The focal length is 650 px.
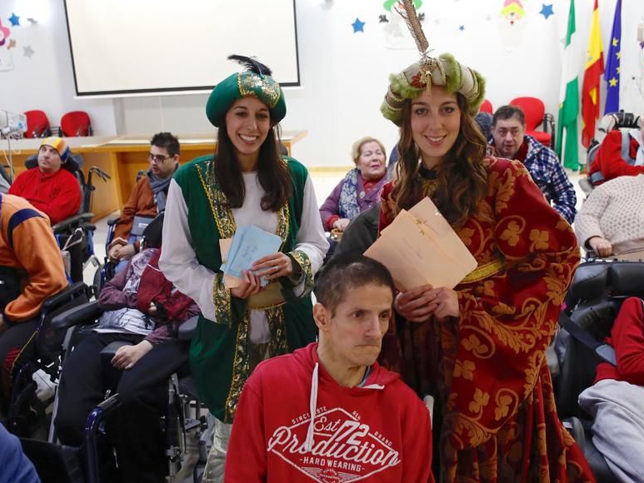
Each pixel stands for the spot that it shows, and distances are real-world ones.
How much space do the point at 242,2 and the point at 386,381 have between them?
7.57 meters

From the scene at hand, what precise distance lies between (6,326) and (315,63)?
20.7ft

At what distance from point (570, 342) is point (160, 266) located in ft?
4.87

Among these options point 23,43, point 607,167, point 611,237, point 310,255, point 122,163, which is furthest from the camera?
point 23,43

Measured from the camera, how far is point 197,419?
8.32ft

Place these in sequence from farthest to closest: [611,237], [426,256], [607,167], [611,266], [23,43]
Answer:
[23,43] → [607,167] → [611,237] → [611,266] → [426,256]

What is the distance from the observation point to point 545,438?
161 centimetres

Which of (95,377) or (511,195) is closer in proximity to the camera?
(511,195)

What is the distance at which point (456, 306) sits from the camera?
1417 millimetres

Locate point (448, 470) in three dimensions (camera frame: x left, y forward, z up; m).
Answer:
(-0.29, 1.48, -0.53)

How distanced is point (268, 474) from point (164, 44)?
797 cm

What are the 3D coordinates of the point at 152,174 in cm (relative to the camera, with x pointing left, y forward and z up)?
(100, 390, 40)

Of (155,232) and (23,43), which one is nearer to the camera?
(155,232)

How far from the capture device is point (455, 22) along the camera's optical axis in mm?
7935

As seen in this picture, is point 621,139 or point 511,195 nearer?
point 511,195

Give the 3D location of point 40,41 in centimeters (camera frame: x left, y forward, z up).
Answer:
(381, 895, 270)

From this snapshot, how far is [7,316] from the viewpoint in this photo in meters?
2.73

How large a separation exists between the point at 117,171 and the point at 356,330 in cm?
593

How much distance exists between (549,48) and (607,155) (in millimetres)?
4433

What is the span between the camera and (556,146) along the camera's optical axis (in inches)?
318

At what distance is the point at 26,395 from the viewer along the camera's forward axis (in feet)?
8.50

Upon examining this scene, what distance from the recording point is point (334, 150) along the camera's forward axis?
8.63 metres

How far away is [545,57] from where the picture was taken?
26.0 ft
